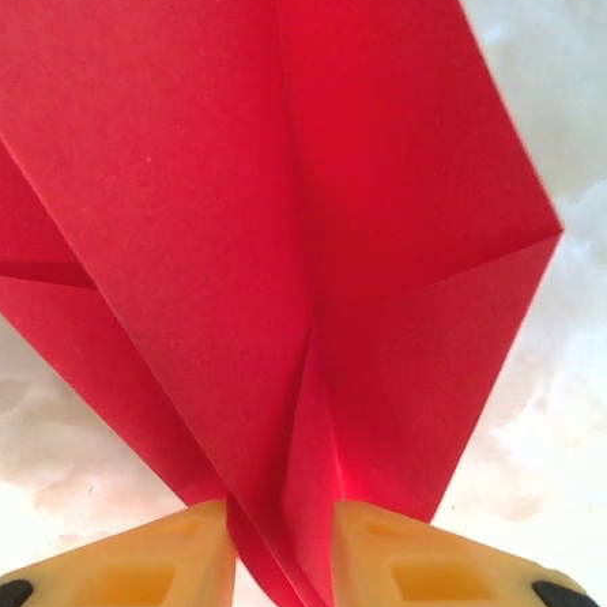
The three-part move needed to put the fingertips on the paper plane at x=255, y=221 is 0 cm left, 5 cm up and 1 cm forward.
